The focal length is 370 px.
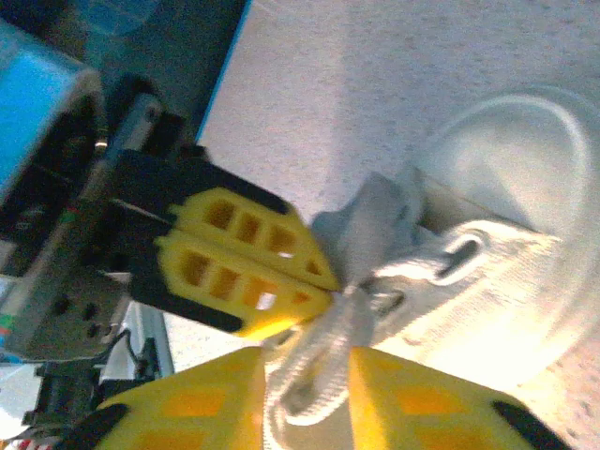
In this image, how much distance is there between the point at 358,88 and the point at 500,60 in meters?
0.115

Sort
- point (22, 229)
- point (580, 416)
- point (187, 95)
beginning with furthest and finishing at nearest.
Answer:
point (187, 95) > point (580, 416) > point (22, 229)

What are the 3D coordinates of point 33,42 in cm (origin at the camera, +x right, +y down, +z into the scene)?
(-4.7, -3.2, 6.3)

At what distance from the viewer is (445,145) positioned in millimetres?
145

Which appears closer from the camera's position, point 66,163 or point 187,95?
point 66,163

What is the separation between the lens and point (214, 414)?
62 millimetres

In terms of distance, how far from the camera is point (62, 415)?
39.7cm

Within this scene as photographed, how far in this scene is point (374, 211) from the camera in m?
0.142

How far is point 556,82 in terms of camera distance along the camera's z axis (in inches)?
6.47

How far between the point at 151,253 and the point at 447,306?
3.92 inches

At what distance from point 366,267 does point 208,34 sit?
2.015 feet

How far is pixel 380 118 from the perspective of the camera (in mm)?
257

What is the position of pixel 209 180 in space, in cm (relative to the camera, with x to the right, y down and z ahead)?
(-3.2, -1.7, 12.7)

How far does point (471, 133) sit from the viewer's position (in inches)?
5.34

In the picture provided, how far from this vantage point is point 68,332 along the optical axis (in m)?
0.117

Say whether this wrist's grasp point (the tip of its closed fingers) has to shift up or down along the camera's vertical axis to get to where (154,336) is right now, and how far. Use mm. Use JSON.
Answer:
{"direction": "down", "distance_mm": 131}

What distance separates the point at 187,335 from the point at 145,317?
210 mm

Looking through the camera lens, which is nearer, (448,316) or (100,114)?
(100,114)

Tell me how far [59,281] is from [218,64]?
0.618 meters

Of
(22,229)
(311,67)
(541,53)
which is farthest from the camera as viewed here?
(311,67)

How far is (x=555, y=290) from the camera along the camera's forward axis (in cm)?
11.2

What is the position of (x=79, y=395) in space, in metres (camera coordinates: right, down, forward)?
(-0.256, 0.191, 0.418)

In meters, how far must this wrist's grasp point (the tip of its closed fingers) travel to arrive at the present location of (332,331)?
0.032

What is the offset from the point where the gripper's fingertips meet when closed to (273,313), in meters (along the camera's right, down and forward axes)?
(-0.011, -0.006, 0.030)

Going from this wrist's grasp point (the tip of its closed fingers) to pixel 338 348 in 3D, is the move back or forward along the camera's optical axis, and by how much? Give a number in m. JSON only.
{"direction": "forward", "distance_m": 0.029}

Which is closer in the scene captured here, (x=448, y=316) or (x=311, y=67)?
(x=448, y=316)

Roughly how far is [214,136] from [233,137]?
0.086 metres
